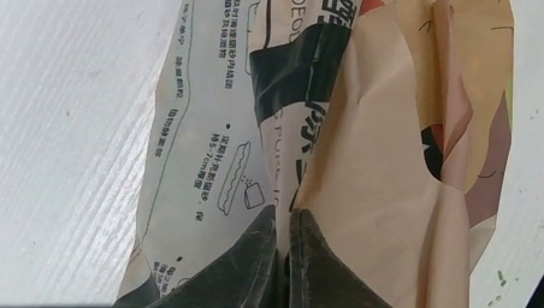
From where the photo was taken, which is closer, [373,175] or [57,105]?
[373,175]

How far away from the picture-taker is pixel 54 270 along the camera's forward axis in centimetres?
25.4

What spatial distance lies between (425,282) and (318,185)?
0.05 meters

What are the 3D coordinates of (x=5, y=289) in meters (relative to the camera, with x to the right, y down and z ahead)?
(-0.125, 0.064, 0.253)

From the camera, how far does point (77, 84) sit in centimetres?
25.2

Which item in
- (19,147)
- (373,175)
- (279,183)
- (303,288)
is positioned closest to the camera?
(303,288)

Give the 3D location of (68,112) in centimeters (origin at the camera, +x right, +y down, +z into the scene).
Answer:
(-9.5, -1.9, 25.2)

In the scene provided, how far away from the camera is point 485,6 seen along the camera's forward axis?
0.17m

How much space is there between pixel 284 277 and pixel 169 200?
7.9 centimetres

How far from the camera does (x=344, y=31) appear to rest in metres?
0.12

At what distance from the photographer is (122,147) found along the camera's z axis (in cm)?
25.4

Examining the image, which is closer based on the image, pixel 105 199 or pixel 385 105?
pixel 385 105

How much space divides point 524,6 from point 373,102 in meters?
0.16

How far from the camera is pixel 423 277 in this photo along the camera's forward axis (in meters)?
0.16

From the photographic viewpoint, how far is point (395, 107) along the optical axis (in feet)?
0.51

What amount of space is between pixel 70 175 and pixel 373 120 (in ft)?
0.53

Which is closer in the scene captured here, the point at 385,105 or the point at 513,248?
the point at 385,105

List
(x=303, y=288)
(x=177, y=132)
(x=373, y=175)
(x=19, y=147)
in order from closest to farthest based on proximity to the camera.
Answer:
(x=303, y=288)
(x=373, y=175)
(x=177, y=132)
(x=19, y=147)

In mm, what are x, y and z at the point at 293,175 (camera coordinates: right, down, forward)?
(5, 5, 118)

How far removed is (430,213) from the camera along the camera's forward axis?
0.16 metres

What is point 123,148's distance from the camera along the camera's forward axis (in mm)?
254

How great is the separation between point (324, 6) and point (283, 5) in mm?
10

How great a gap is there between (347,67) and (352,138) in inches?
0.84
